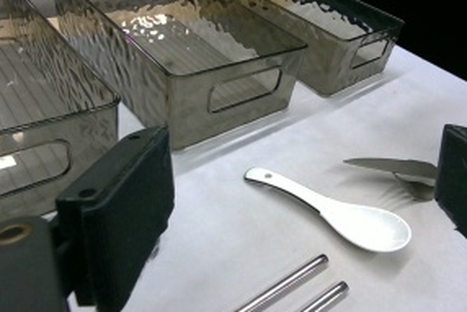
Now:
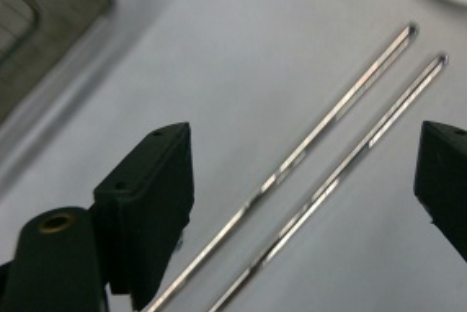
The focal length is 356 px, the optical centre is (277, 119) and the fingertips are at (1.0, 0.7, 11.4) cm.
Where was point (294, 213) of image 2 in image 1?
out of view
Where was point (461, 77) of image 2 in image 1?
[358, 306]
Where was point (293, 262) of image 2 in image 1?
out of view
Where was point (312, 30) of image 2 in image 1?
[250, 241]
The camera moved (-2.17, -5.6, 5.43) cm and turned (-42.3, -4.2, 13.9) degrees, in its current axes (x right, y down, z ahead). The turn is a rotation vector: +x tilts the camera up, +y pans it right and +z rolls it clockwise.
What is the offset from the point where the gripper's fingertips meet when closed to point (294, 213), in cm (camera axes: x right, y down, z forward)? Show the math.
In image 1: out of view, so can't triangulate
Estimated depth ~ 17.3 cm
Right of the camera = (x - centre x) * depth / focal length = (294 - 277) * 17.3 / 356 = 0.8 cm
Down from the camera = (y - centre y) * depth / focal length = (213 - 119) * 17.3 / 356 = 4.6 cm
From the fingertips = (right, down, depth) - fingertips = (0.8, 4.6, 17.3) - (1.0, 0.7, 11.4) = (-0.2, 3.9, 5.9) cm
Between the fingers? no
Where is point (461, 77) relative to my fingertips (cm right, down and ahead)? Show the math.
In image 1: (358, 306)
Lens distortion: small
Without the rotation = (358, 306) rotated by (42.3, 4.2, -13.9) degrees = (389, 3)
Shift in y = 3 - 77 = -74 px
Pixels from centre = 3 - 119 = -116 px
Depth = (focal length * move down - pixels from centre * move ahead) / shift = (356 * (-5.6) - (-116) * 5.43) / (-74) = (-1993.6 - (-629.88)) / (-74) = -1363.72 / (-74) = 18.4 cm
Right of the camera = (x - centre x) * depth / focal length = (461 - 277) * 18.4 / 356 = 9.5 cm
Down from the camera = (y - centre y) * depth / focal length = (77 - 119) * 18.4 / 356 = -2.2 cm
From the fingertips = (right, down, depth) - fingertips = (9.5, -2.2, 18.4) - (1.0, 0.7, 11.4) = (8.5, -2.9, 7.0) cm
Between the fingers? no
